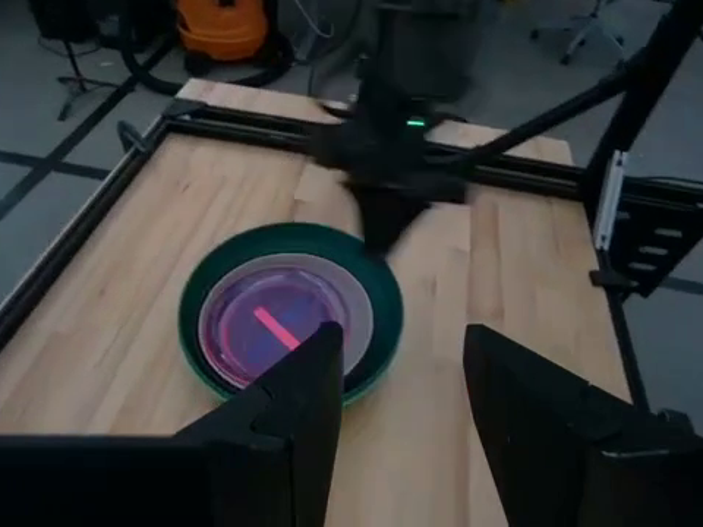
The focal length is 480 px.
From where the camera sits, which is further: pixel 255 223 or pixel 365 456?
pixel 255 223

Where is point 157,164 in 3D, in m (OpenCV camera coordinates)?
(-0.314, -0.160, 0.780)

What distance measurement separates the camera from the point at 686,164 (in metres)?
2.47

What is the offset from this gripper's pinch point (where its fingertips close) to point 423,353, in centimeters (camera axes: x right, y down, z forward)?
(7.5, 9.0, 46.7)

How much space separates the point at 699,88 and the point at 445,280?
351.4 cm

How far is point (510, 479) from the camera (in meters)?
0.08

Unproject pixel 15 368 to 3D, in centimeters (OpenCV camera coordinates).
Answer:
(-36.5, 11.4, 52.2)

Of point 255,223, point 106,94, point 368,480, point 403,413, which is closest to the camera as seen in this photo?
point 368,480

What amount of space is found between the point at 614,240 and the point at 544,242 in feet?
0.61

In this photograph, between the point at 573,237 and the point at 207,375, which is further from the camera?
the point at 573,237

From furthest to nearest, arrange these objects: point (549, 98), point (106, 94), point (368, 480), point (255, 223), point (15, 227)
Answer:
point (549, 98) > point (106, 94) > point (15, 227) > point (255, 223) > point (368, 480)

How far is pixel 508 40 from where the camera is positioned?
10.965 feet

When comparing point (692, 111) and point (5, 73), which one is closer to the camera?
point (5, 73)

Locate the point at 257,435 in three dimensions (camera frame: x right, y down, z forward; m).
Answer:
(-0.012, 0.021, 0.059)

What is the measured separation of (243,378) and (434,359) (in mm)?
228

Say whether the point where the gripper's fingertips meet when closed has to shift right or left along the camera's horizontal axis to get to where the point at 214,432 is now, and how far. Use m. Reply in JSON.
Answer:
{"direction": "left", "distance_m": 0.031}

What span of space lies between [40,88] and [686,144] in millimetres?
3523

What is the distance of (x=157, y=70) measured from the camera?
8.962ft

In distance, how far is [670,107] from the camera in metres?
2.88

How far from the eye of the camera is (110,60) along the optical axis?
107.94 inches

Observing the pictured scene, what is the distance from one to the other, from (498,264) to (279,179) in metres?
0.37

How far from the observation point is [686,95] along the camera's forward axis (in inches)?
118.25

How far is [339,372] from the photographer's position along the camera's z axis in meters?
0.10

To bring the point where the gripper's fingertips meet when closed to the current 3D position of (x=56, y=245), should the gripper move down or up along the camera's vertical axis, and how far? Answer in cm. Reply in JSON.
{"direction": "up", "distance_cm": 4.4}

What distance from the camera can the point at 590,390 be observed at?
2.82 inches

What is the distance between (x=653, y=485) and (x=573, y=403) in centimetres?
2.1

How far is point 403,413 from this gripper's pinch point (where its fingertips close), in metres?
0.44
